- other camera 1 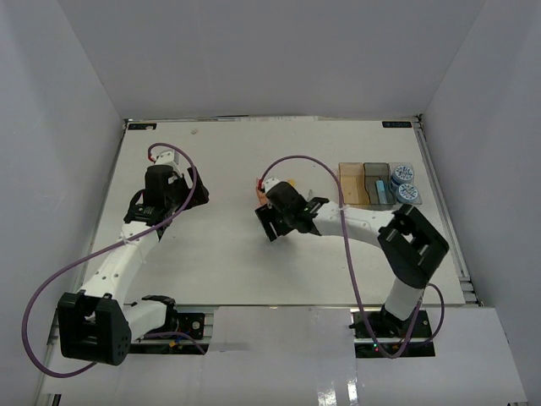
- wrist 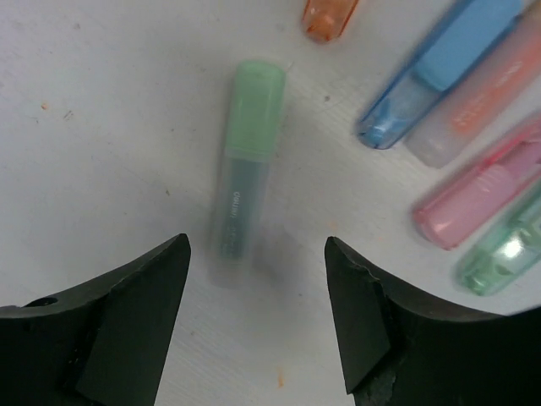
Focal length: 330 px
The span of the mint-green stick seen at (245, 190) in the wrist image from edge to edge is 0.026 meters.
